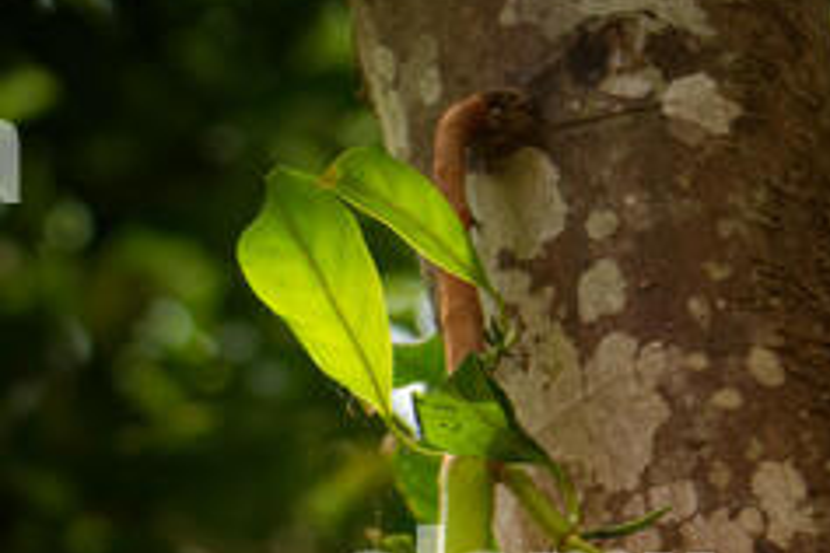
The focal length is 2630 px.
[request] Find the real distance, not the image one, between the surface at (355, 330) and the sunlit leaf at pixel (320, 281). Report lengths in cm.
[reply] Just about 3cm.
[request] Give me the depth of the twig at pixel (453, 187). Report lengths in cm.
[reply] 144cm from the camera.
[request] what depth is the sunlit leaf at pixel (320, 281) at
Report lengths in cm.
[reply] Roughly 139cm from the viewpoint.
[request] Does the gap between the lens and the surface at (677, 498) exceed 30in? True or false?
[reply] true
